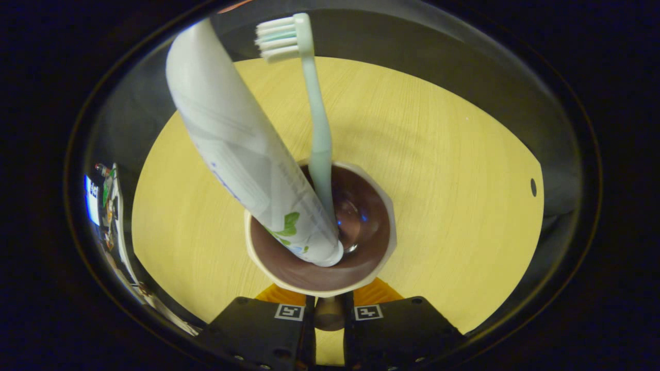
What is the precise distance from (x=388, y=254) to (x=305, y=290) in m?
0.047

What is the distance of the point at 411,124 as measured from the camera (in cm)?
21.5

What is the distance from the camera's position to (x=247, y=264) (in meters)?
0.177

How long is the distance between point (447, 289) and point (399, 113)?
0.325 metres

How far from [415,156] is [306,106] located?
182 mm

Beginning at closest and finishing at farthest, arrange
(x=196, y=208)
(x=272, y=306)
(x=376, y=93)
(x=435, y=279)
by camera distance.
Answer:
(x=272, y=306), (x=435, y=279), (x=196, y=208), (x=376, y=93)

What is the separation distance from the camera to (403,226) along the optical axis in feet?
0.606

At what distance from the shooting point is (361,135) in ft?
0.690

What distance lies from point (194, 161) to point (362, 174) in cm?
28.4

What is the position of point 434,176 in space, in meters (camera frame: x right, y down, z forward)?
(0.143, -0.020, 0.197)

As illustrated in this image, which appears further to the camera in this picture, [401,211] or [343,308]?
[401,211]

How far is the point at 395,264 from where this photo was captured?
17.5cm

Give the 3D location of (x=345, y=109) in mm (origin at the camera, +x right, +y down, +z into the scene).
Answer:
(21, -137, 221)

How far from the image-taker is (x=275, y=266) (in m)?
0.073

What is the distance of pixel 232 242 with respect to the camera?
0.599 feet

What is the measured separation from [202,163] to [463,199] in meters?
0.416

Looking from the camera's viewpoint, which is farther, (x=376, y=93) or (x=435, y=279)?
(x=376, y=93)

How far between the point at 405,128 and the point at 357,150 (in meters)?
0.090

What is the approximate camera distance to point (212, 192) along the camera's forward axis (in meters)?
0.196

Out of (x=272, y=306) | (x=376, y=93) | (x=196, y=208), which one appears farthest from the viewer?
(x=376, y=93)

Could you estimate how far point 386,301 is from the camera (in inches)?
2.72

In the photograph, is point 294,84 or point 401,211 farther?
point 294,84

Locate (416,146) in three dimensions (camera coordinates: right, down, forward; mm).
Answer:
(122, -70, 207)
